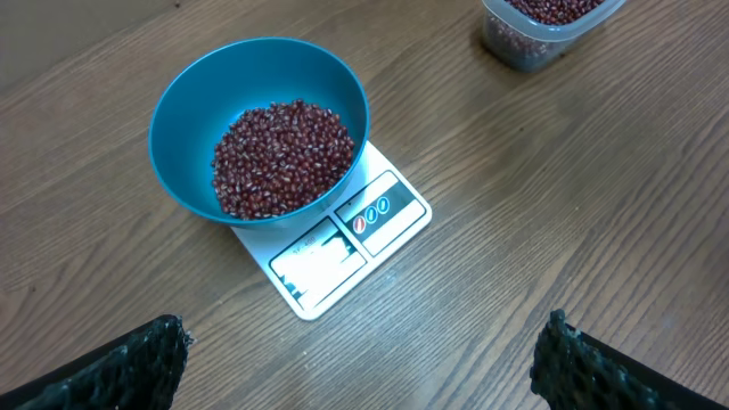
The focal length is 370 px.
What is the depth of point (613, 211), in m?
0.355
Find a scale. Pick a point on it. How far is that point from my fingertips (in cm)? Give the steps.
Where the fingertips would meet: at (362, 337), depth ≈ 9.5 cm
Scale: at (317, 256), depth ≈ 32.3 cm
Forward = object depth − fingertip depth = 32.3 − 9.5 = 22.8 cm
Right of the fingertips ≈ -4.2 cm
Down from the fingertips ≈ 1.1 cm
Straight-line distance = √(forward² + right² + down²) = √(22.8² + (-4.2)² + 1.1²) = 23.2 cm
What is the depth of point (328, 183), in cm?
30.8
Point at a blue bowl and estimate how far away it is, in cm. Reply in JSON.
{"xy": [259, 72], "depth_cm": 34.3}
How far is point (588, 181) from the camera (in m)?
0.368
